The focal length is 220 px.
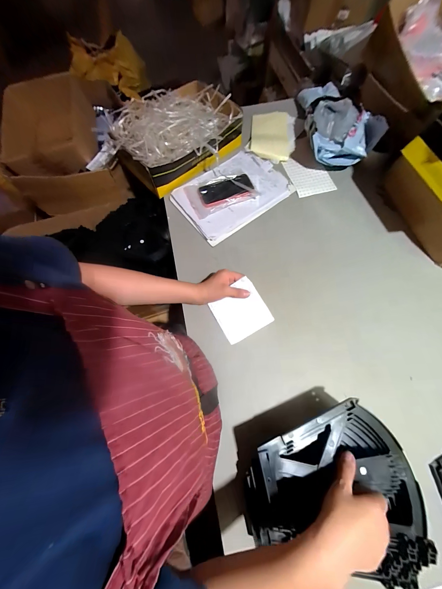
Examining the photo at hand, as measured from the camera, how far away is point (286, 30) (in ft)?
3.453

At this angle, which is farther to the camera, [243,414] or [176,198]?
[176,198]

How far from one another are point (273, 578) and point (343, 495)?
13.1 cm

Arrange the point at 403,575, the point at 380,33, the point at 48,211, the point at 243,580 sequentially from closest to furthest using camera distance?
the point at 243,580, the point at 403,575, the point at 380,33, the point at 48,211

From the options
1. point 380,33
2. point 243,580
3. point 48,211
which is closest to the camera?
point 243,580

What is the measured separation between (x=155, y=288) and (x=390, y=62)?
87.5cm

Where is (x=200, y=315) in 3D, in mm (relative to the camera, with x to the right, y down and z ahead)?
(-50, 52, 542)

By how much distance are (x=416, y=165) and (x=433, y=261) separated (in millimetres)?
242

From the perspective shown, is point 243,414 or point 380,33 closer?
point 243,414

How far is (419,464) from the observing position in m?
0.437

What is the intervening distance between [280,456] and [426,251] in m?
0.629

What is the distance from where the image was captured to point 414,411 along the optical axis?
1.544 ft

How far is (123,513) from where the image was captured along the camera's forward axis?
15.2cm

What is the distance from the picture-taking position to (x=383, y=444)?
1.275 ft

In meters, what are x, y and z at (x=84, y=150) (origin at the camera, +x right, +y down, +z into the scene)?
(-0.602, -0.637, 0.978)

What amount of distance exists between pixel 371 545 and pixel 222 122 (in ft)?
3.125

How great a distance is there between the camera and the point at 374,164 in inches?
26.68

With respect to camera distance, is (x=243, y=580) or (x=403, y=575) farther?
(x=403, y=575)

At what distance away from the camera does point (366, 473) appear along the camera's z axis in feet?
1.213

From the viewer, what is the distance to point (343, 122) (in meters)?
0.607

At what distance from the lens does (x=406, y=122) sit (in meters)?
0.576

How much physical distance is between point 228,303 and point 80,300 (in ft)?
1.129

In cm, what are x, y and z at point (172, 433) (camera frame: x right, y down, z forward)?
(-4.8, 13.6, 21.7)
